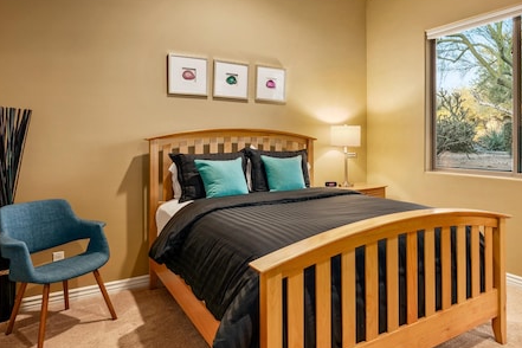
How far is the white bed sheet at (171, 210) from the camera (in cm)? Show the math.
Edges: (157, 234), (191, 200)
Physical size ≈ 36.2 cm
Size in the image = sqrt((191 - 157)^2 + (234 - 200)^2) = 48 px
Focal length ≈ 390 px
Depth = focal length * physical size / size in the image = 390 * 36.2 / 48 = 294.1 cm
